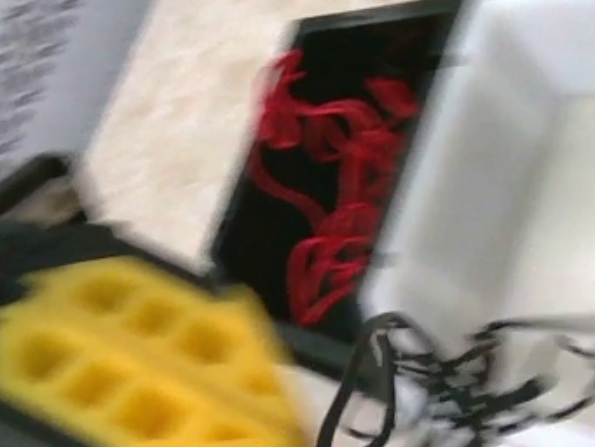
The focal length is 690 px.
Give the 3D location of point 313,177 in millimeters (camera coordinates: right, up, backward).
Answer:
(9, 25, -380)

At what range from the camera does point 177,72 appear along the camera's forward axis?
0.648 m

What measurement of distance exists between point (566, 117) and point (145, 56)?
489 millimetres

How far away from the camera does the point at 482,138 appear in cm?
29.3

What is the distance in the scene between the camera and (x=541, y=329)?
0.297 metres

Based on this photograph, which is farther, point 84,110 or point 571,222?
point 84,110

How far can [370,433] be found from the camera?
338 millimetres

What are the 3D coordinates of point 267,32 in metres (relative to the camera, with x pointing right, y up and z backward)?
(-0.023, 0.152, -0.560)

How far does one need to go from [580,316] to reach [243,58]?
37.2cm

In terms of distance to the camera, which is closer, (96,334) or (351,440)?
(96,334)

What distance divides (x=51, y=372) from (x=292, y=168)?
25.5 centimetres

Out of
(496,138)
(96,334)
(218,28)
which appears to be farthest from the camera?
(218,28)

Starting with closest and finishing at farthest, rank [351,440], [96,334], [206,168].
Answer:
[96,334] < [351,440] < [206,168]

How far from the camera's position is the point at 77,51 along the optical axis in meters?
0.810

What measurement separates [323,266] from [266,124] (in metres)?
0.080

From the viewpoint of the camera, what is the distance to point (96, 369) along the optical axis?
0.127 metres

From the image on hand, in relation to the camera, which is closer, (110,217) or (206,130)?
(206,130)

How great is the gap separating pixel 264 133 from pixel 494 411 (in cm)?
18.3

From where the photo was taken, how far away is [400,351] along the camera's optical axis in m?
0.281

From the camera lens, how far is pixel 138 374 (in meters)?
0.125

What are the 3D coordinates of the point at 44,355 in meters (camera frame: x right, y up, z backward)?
(-0.048, -0.025, -0.130)

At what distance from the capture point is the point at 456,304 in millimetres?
296
